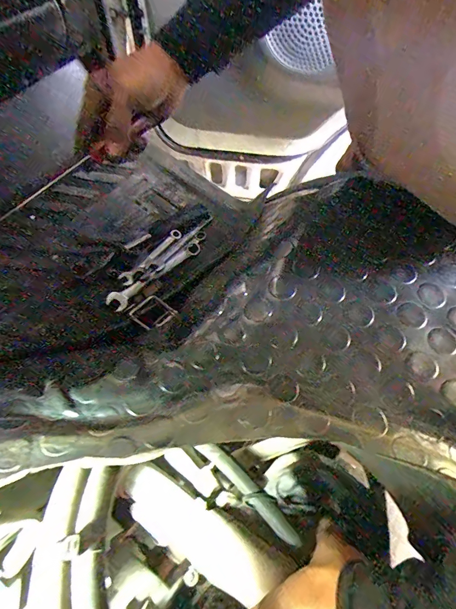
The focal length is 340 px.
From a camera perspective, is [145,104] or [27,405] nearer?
[27,405]

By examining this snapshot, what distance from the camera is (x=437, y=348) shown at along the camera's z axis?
0.813ft

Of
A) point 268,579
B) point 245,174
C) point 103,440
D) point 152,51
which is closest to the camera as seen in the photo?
point 103,440

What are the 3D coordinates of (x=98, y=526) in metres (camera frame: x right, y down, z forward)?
(-0.080, 0.138, 0.212)

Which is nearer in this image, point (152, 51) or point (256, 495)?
point (256, 495)

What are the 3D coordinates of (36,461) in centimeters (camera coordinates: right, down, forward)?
(-11.7, 9.6, 20.9)

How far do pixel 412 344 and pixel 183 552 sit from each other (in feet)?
0.97

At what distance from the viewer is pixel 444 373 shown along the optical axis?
0.783 ft

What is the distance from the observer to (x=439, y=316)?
0.26 metres

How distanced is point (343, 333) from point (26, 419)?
22.9cm

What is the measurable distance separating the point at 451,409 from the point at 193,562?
27.8 cm

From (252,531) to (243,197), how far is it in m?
0.81

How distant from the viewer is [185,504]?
36.4cm

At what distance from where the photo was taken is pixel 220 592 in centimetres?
31.5

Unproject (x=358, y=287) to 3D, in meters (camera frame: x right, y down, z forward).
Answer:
(0.103, -0.014, 0.271)

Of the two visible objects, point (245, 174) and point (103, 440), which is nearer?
point (103, 440)

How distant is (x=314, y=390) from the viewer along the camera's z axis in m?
0.24

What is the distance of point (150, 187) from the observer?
2.051 feet

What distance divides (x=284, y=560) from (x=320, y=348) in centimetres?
21.1

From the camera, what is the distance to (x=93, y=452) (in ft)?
0.71

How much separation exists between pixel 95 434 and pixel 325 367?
0.533ft

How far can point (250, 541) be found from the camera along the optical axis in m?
0.33

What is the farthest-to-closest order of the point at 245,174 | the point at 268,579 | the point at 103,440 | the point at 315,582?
the point at 245,174 → the point at 268,579 → the point at 315,582 → the point at 103,440
